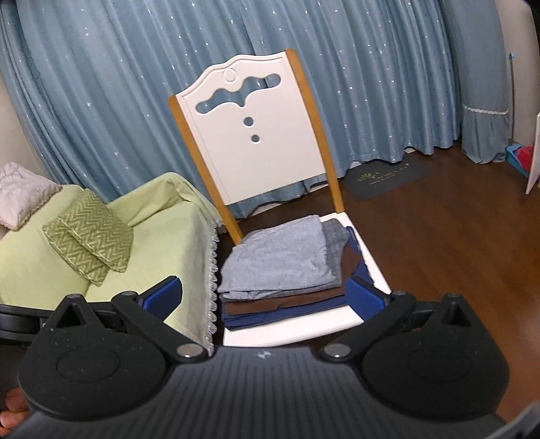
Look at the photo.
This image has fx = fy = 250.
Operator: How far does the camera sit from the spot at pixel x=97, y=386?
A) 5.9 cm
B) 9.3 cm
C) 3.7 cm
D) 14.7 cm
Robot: C)
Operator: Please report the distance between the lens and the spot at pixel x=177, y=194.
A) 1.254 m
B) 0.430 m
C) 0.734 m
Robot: A)
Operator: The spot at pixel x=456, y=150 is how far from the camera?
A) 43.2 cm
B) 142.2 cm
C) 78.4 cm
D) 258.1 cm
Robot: B)
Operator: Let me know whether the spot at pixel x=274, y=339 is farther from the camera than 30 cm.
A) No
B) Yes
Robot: B)
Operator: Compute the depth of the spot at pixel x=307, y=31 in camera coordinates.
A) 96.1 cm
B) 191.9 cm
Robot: A)
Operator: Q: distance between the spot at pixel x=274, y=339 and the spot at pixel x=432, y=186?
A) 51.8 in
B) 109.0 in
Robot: A)
